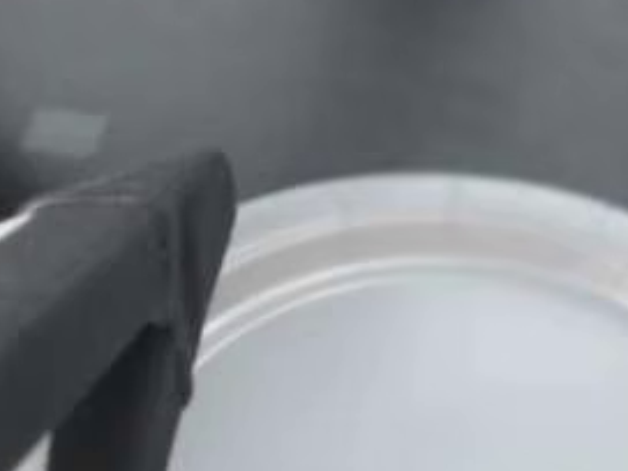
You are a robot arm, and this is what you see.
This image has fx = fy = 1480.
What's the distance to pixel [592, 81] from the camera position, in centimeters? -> 51.4 centimeters
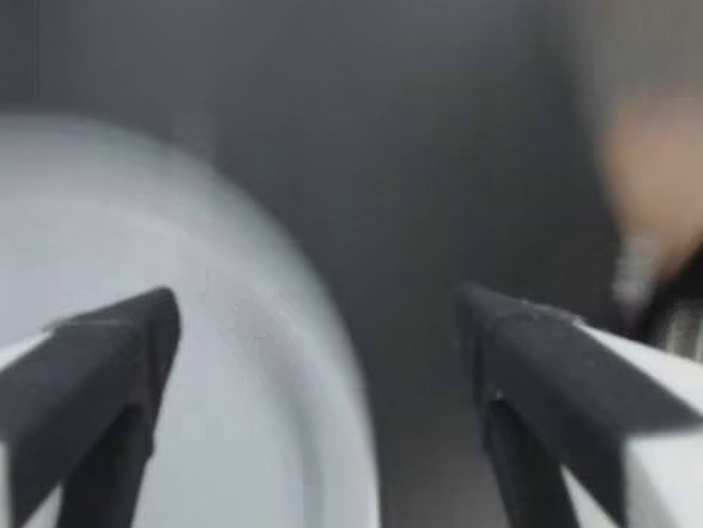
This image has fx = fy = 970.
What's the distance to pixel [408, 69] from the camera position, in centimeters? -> 45.7 centimeters
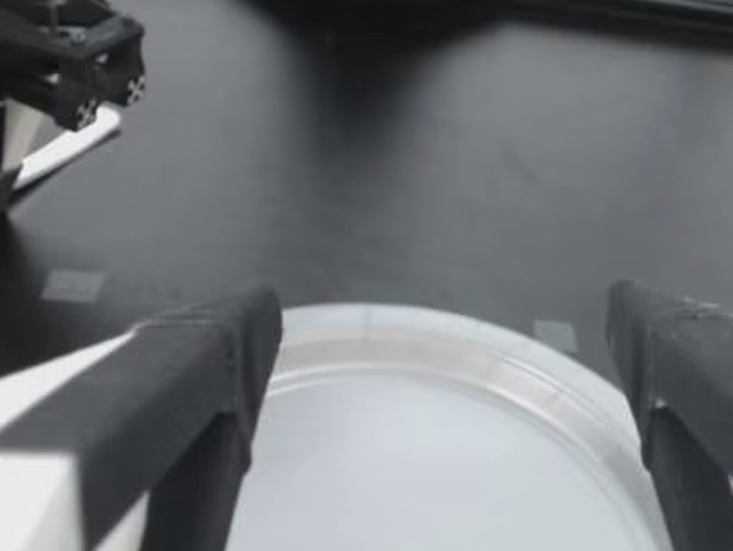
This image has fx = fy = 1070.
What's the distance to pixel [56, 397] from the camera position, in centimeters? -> 8.4 centimeters
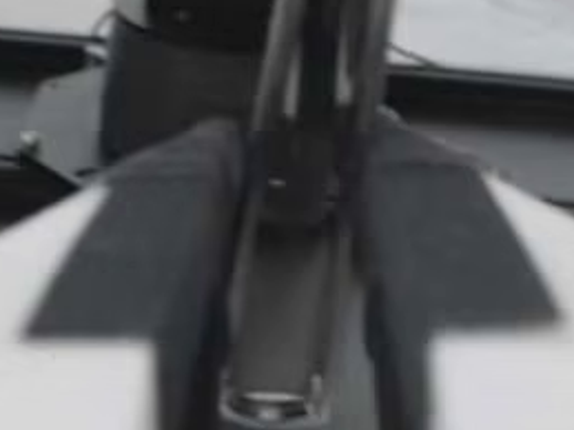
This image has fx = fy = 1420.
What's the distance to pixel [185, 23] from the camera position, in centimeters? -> 66.1 centimeters
